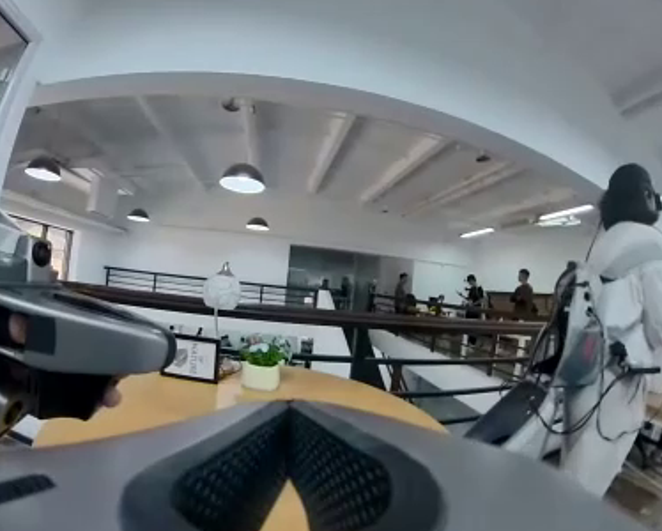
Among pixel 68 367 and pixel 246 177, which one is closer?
pixel 68 367

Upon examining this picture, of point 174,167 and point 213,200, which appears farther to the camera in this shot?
point 213,200

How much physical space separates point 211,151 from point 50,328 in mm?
4674

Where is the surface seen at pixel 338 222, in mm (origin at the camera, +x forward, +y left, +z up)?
(5969, -187, 973)

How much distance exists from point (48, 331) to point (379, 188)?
5388mm

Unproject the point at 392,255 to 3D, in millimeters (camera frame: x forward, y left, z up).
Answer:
(6132, -1404, 224)

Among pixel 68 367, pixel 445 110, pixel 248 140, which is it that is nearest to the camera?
pixel 68 367

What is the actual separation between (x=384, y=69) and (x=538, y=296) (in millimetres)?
4708

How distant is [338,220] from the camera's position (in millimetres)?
5972

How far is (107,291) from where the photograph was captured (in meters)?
0.958

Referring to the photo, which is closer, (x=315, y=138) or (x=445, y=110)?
(x=445, y=110)

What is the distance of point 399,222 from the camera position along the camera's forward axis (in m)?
6.253

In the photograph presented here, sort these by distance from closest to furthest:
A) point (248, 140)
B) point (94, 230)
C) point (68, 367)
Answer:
point (68, 367) → point (248, 140) → point (94, 230)

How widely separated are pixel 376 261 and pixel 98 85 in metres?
5.870

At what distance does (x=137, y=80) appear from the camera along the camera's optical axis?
965 millimetres

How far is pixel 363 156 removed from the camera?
4.306m

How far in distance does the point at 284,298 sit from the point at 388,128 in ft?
13.355

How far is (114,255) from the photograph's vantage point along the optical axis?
4884mm

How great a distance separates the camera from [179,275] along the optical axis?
525.9 centimetres

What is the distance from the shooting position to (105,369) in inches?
3.75

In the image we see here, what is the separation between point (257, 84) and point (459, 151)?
3424 mm

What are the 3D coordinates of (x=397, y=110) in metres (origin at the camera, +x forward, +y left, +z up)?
(1.294, -0.363, 0.806)

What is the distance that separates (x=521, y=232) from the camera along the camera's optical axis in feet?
15.698
